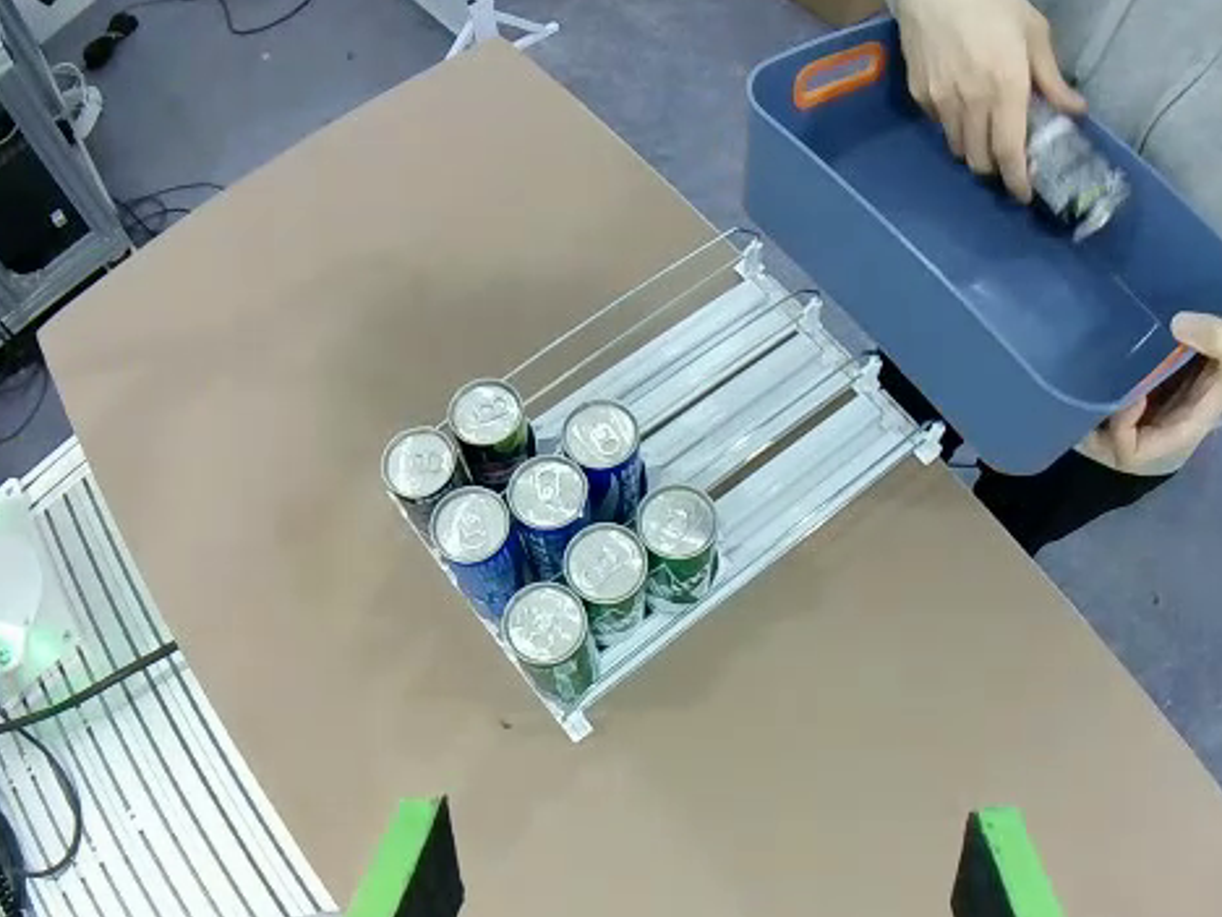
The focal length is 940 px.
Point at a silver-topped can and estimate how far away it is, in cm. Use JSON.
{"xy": [607, 555], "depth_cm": 57.8}
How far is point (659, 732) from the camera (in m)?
0.686
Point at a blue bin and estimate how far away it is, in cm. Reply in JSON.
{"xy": [985, 278], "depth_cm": 57.3}
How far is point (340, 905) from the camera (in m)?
0.634
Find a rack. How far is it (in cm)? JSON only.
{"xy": [758, 411], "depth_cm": 76.4}
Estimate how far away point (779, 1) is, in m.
2.109
